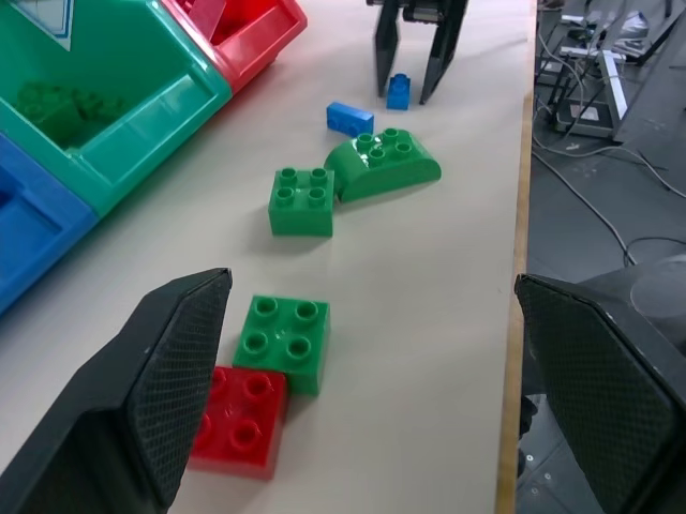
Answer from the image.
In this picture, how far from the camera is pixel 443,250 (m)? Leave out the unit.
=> 0.216
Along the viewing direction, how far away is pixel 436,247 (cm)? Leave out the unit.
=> 21.7
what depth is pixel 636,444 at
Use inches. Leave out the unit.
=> 2.5
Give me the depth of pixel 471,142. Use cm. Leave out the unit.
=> 27.7
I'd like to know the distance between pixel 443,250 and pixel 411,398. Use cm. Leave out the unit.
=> 8.2
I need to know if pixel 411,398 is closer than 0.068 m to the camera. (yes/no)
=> no
